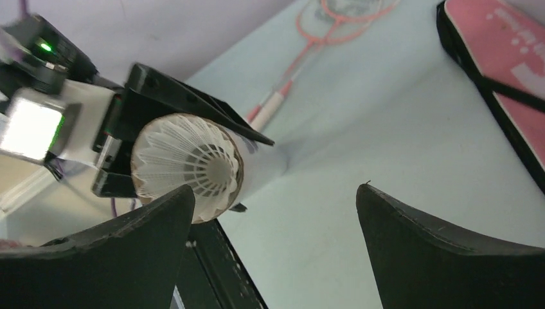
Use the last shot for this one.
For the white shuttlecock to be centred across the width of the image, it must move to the right.
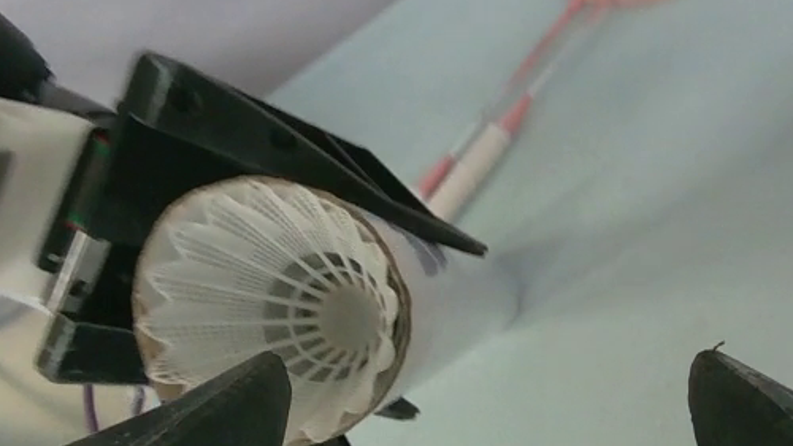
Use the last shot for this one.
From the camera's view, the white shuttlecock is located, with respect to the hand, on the left.
